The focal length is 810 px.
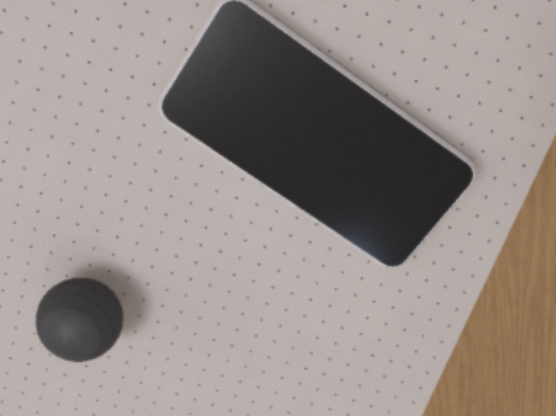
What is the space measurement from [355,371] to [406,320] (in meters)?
0.042

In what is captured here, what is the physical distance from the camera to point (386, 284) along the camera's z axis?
0.410 m

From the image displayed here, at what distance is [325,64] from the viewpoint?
363 mm

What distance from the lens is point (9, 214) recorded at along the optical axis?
0.421 meters

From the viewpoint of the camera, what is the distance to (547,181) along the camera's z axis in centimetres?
38.0

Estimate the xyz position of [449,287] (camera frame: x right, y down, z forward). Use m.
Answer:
(0.087, 0.040, 0.406)

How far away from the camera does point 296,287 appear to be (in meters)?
0.417

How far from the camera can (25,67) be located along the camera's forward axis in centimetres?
39.0

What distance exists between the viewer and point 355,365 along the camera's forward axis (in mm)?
431

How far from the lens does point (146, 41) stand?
1.240ft

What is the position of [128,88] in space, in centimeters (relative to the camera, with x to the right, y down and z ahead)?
(-7.0, -5.6, 38.7)
